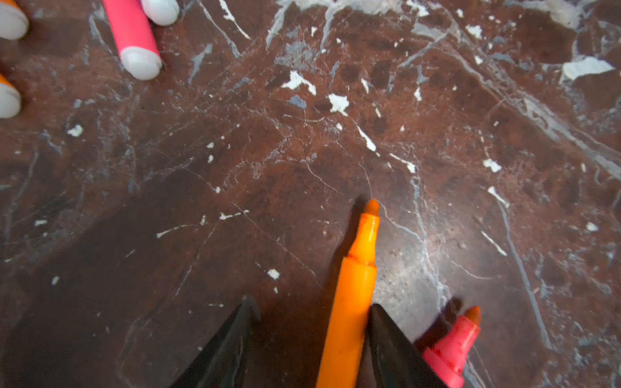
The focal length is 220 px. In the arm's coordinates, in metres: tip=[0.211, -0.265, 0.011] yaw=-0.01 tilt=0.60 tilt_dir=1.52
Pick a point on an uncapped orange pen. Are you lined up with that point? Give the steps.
Uncapped orange pen: pixel (355, 295)
Where the gripper would land if lowered vertically: (307, 313)
Error right in the image ≈ 0.020 m
Error up in the image ≈ 0.011 m
Image right, in the arm's axes = (cos(yaw), sin(yaw)) = (cos(-0.01), sin(-0.01)) = (1.000, -0.010)
Image up, in the arm's axes = (-sin(yaw), cos(yaw)) = (0.010, 1.000)
Move = error right · image right + error up · image up = 0.020 · (1.000, -0.010) + 0.011 · (0.010, 1.000) = (0.020, 0.011) m
Goal = tip + move = (0.211, -0.265) + (0.020, 0.011) = (0.231, -0.254) m
Distance to move = √(0.020² + 0.011²) = 0.023 m
Lined up (within 0.02 m)? 0.023 ≥ 0.02, so no
